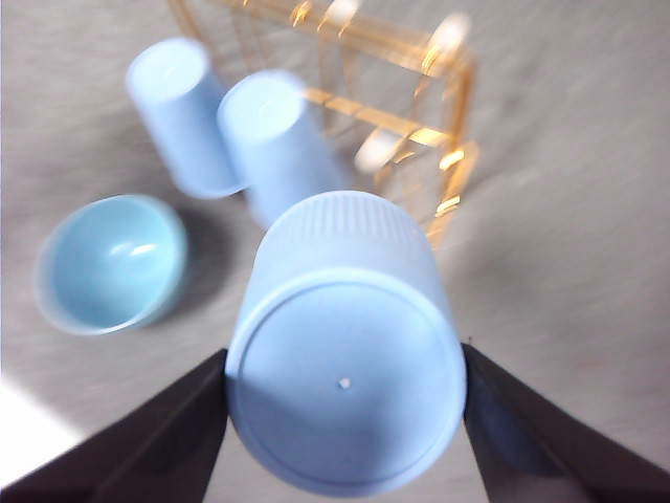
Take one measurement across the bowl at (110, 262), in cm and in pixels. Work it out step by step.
Real size ≈ 12.7 cm
Edges: (37, 265), (186, 265)
Apparent size = 186 − 37 = 149 px
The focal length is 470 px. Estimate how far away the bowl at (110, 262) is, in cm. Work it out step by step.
Distance = focal length × real size / apparent size = 470 × 12.7 / 149 = 40.1 cm
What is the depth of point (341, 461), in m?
0.11
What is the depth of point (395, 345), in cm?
10.5
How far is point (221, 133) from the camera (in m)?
0.35
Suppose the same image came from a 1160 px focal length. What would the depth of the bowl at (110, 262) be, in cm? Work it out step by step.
Distance = focal length × real size / apparent size = 1160 × 12.7 / 149 = 98.9 cm
